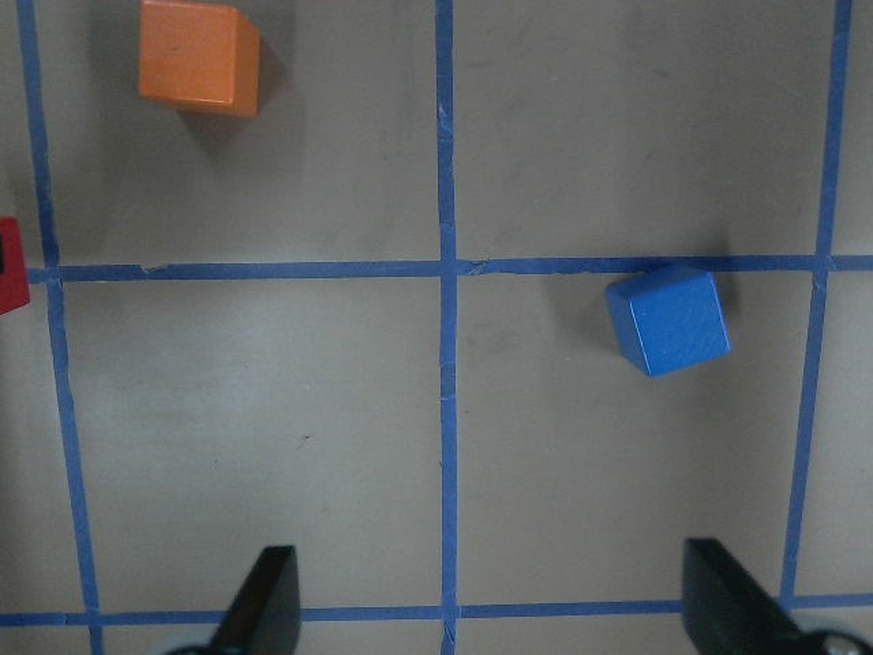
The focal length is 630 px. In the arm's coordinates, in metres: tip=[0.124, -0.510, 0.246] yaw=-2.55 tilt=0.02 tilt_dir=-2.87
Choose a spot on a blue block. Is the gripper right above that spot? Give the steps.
Blue block: at (669, 319)
Going straight down, the gripper lands at: (450, 371)
Offset right in the picture ≈ 0.120 m
Offset up in the picture ≈ 0.036 m
Picture right, in the arm's axes = (cos(yaw), sin(yaw)) = (cos(-2.55), sin(-2.55)) = (-0.830, -0.558)
Picture up, in the arm's axes = (-sin(yaw), cos(yaw)) = (0.558, -0.830)
Move = offset right × picture right + offset up × picture up = 0.120 × (-0.830, -0.558) + 0.036 × (0.558, -0.830) = (-0.080, -0.097) m
Goal = tip + move = (0.124, -0.510) + (-0.080, -0.097) = (0.044, -0.607) m
Distance to move = √((-0.080)² + (-0.097)²) = 0.126 m
Lined up (within 0.02 m)? 0.126 ≥ 0.02, so no
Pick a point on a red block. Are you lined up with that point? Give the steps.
Red block: at (14, 273)
Going straight down, the gripper lands at: (450, 371)
Offset right in the picture ≈ -0.239 m
Offset up in the picture ≈ 0.070 m
Picture right, in the arm's axes = (cos(yaw), sin(yaw)) = (cos(-2.55), sin(-2.55)) = (-0.830, -0.558)
Picture up, in the arm's axes = (-sin(yaw), cos(yaw)) = (0.558, -0.830)
Move = offset right × picture right + offset up × picture up = -0.239 × (-0.830, -0.558) + 0.070 × (0.558, -0.830) = (0.237, 0.075) m
Goal = tip + move = (0.124, -0.510) + (0.237, 0.075) = (0.361, -0.435) m
Distance to move = √(0.237² + 0.075²) = 0.249 m
Lined up (within 0.02 m)? 0.249 ≥ 0.02, so no
